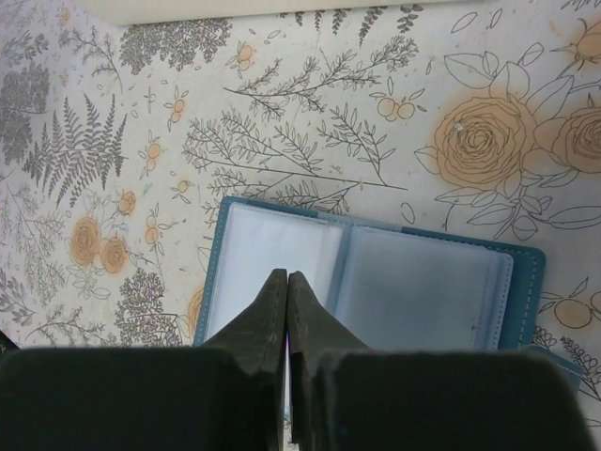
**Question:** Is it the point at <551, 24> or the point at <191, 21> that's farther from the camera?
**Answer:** The point at <191, 21>

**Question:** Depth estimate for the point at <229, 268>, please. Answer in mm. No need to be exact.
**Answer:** About 208 millimetres

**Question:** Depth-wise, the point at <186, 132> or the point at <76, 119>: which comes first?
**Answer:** The point at <186, 132>

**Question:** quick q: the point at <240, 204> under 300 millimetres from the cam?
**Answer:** Yes

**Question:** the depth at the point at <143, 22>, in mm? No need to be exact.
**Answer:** About 304 millimetres

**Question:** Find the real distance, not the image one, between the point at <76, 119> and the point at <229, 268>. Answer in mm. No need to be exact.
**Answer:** About 237 millimetres

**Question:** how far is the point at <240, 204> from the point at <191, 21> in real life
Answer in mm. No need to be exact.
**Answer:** About 159 millimetres

